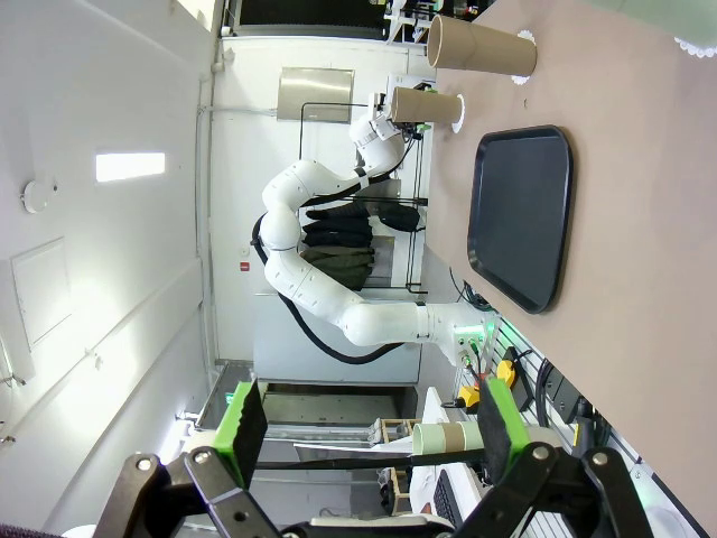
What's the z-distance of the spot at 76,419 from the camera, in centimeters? 187.9 centimeters
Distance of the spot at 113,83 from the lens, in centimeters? 211.8 centimeters
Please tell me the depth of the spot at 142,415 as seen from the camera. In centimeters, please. 282.8 centimeters
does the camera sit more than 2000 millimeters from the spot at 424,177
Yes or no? Yes
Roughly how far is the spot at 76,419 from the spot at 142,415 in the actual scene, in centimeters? 98.7 centimeters
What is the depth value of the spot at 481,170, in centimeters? 75.6 centimeters
